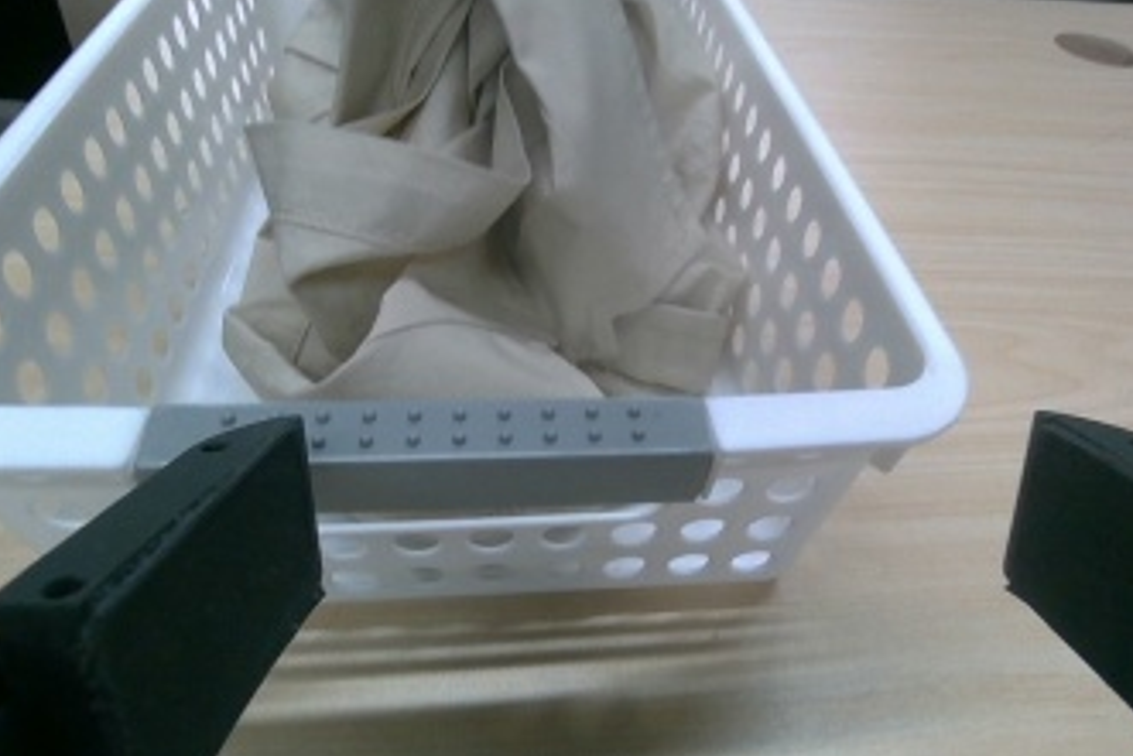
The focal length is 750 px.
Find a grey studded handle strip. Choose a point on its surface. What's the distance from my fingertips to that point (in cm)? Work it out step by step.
Where the fingertips would meet: pixel (652, 443), depth ≈ 11.4 cm
Grey studded handle strip: pixel (504, 449), depth ≈ 10.4 cm
Ahead = object depth − fingertip depth = 10.4 − 11.4 = -1.0 cm
Right of the fingertips ≈ -2.1 cm
Down from the fingertips ≈ 0.0 cm
Straight-line distance = √(ahead² + right² + down²) = √((-1.0)² + (-2.1)² + 0.0²) = 2.3 cm
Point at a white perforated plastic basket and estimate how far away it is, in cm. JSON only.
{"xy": [871, 309], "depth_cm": 14.3}
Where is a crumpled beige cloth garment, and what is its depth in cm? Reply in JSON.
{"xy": [494, 189], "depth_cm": 13.7}
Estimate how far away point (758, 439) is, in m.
0.109
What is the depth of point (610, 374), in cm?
19.1
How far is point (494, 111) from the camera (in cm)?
17.2
